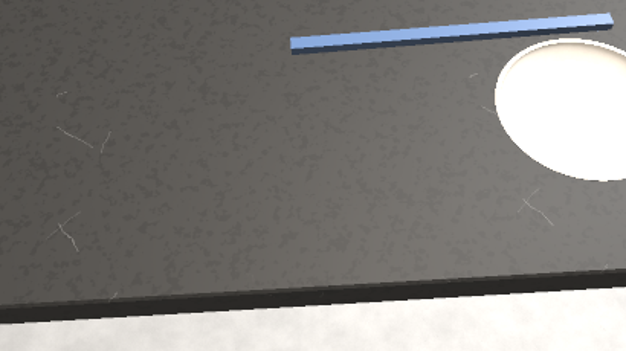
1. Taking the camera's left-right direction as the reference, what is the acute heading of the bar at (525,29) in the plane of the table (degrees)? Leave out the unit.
5
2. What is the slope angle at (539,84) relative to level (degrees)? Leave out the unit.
0
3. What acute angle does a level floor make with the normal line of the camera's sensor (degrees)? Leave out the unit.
57
